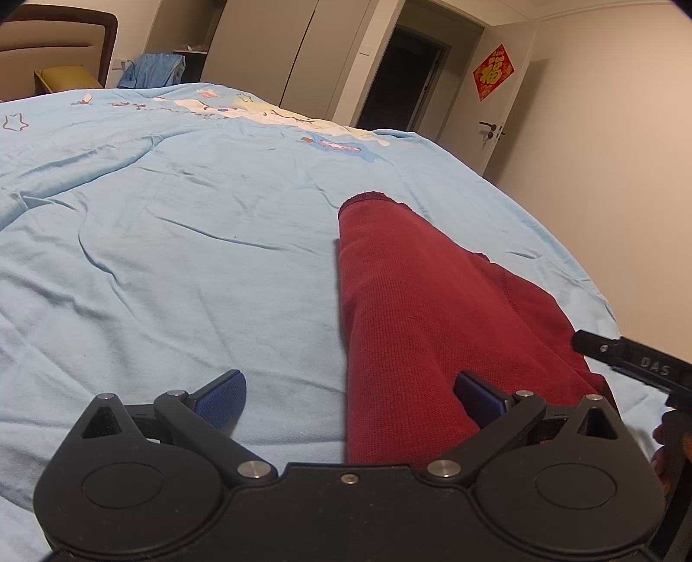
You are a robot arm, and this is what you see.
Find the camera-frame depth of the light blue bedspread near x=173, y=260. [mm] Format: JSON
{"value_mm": 211}
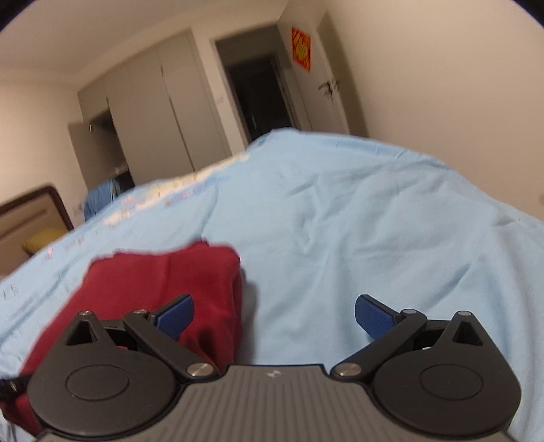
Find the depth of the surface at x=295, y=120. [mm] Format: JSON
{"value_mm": 3969}
